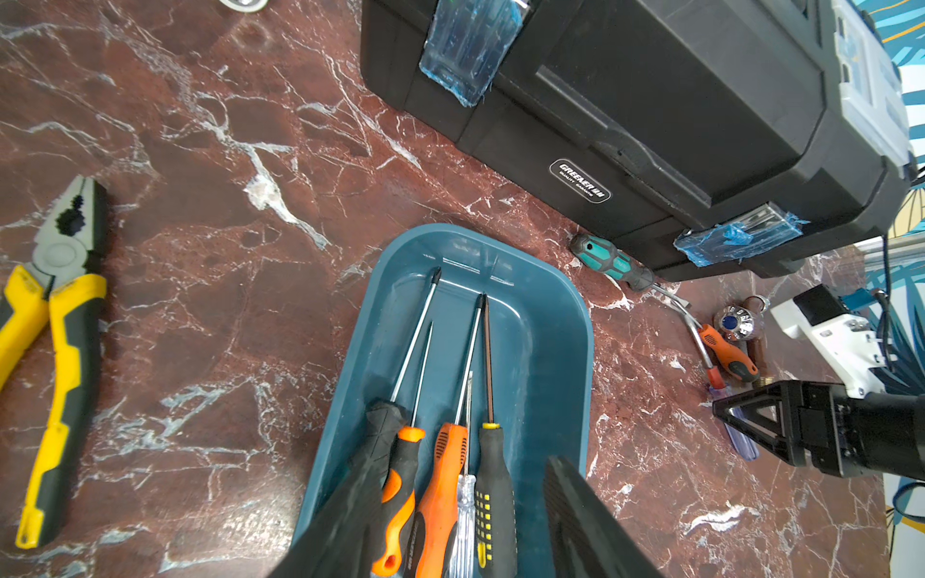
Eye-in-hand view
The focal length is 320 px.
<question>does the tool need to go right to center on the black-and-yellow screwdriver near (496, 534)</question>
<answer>yep</answer>
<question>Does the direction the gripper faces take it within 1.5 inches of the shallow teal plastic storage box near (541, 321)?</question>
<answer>nope</answer>
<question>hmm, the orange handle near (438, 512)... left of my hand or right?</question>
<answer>left</answer>
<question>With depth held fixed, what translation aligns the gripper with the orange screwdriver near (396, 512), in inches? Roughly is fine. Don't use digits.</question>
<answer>two inches to the left, five inches down</answer>
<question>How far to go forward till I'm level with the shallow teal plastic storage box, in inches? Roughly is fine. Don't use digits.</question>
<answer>seven inches</answer>
